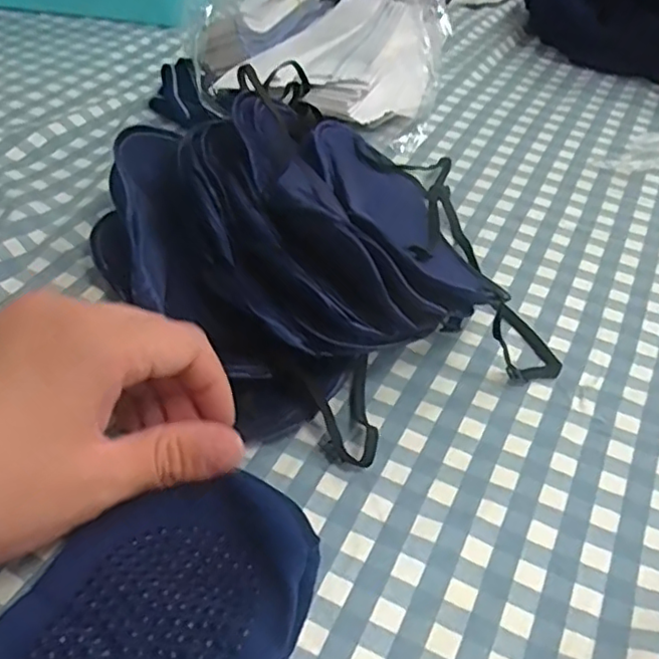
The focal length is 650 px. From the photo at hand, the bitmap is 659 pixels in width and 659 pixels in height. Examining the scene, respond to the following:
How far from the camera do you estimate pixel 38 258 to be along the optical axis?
13.83 inches

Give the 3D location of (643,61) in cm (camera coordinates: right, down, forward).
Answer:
(27.8, -23.7, 57.2)

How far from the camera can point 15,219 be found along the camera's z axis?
0.369m

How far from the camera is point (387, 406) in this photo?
291 millimetres

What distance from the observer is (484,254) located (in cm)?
37.9

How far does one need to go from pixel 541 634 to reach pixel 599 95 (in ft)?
1.563

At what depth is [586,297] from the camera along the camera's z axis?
1.166 ft

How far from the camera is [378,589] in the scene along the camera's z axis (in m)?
0.229

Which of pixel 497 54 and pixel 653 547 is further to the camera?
pixel 497 54

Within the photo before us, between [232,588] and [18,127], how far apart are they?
378 millimetres

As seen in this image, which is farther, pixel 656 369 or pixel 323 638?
pixel 656 369

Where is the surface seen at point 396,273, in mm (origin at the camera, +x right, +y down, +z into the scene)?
(27, -22, 260)

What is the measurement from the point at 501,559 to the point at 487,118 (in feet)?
1.241

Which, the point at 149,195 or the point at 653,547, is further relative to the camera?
the point at 149,195

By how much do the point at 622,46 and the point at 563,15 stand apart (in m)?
0.067

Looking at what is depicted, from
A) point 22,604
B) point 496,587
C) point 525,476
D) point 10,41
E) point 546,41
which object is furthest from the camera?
point 546,41

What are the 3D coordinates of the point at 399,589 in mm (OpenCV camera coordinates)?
(25, 92, 229)

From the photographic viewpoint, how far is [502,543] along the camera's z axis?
244mm

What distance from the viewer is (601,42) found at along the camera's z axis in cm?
58.7

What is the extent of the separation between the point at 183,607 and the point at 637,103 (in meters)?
0.534

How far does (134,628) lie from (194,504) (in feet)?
0.153

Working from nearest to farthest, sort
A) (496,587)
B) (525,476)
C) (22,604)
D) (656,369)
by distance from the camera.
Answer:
(22,604) < (496,587) < (525,476) < (656,369)

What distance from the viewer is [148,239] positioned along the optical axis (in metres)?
0.312
